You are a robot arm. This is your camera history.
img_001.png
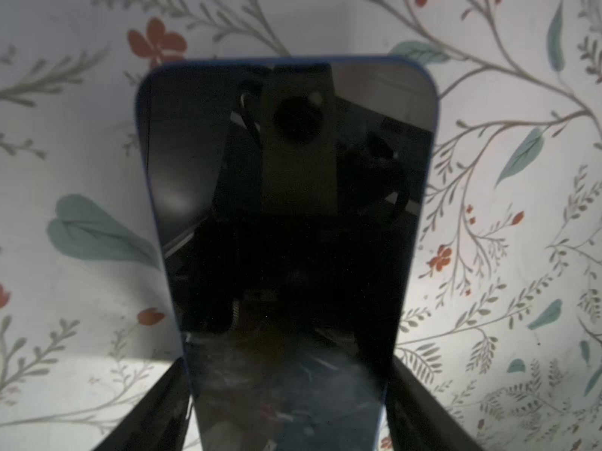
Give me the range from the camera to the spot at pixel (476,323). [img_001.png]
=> 15.5 cm
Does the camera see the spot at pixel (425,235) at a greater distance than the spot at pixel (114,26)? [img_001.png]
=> yep
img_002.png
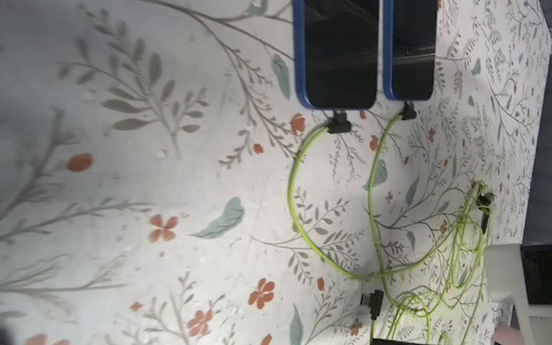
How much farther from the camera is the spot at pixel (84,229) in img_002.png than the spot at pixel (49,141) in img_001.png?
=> 7.3 cm
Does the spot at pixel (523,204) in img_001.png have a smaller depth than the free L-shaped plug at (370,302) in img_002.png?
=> yep
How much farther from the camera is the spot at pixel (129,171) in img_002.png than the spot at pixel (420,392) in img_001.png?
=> 6.6 cm
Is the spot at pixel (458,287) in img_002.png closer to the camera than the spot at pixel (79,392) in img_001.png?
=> nope
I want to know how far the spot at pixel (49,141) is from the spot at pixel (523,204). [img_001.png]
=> 19.6 cm
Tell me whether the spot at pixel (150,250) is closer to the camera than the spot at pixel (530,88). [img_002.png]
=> yep
